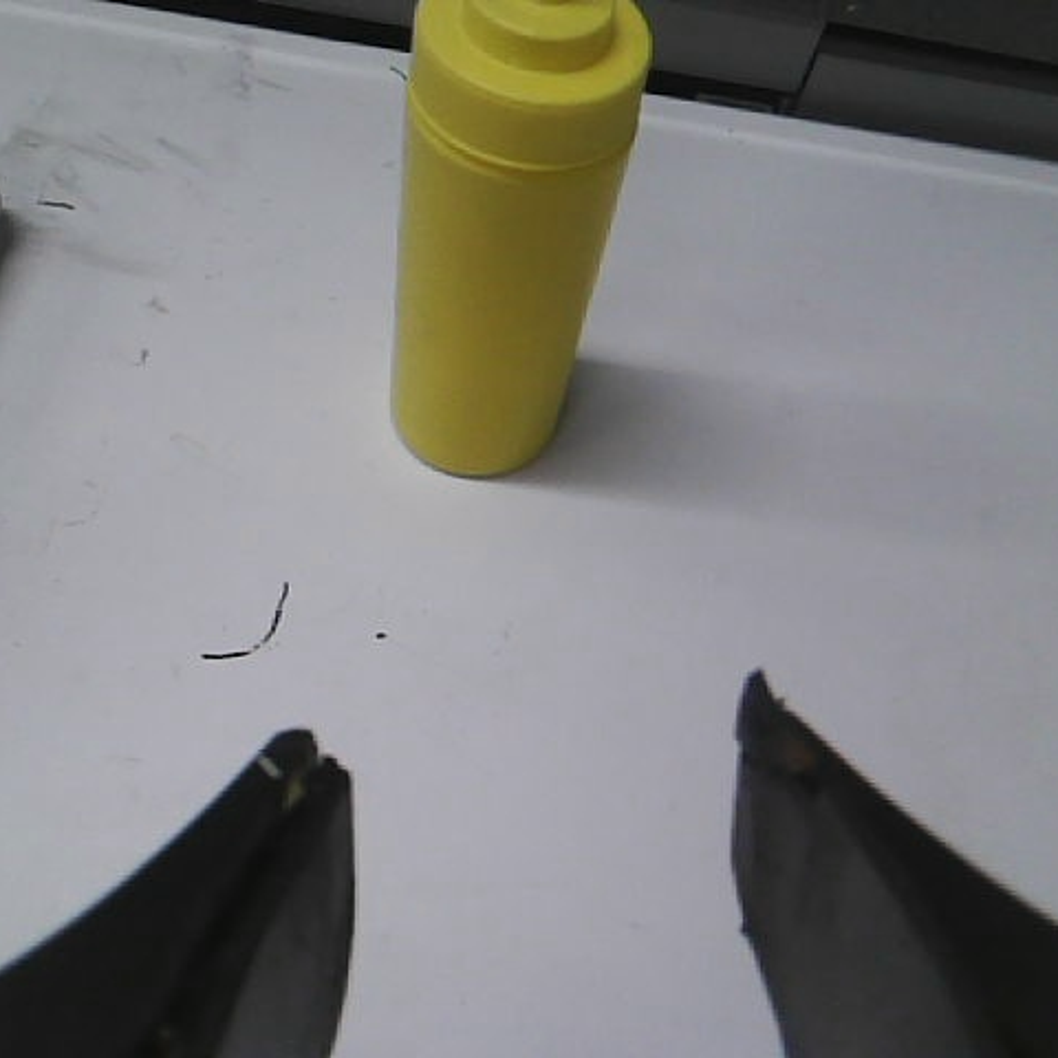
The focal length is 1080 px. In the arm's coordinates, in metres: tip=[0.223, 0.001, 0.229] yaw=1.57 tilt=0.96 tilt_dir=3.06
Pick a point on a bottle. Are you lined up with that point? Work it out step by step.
Bottle: at (525, 87)
Going straight down, the gripper lands: below the picture
Error right in the picture ≈ 0.005 m
Error up in the picture ≈ 0.189 m
Picture right, in the arm's axes = (cos(yaw), sin(yaw)) = (cos(1.57), sin(1.57)) = (0.001, 1.000)
Picture up, in the arm's axes = (-sin(yaw), cos(yaw)) = (-1.000, 0.001)
Move = error right * picture right + error up * picture up = 0.005 * (0.001, 1.000) + 0.189 * (-1.000, 0.001) = (-0.189, 0.005) m
Target = tip + move = (0.223, 0.001) + (-0.189, 0.005) = (0.034, 0.006) m
Length of the move = sqrt((-0.189)^2 + 0.005^2) = 0.189 m
Lined up (within 0.02 m)? 0.189 >= 0.02, so no
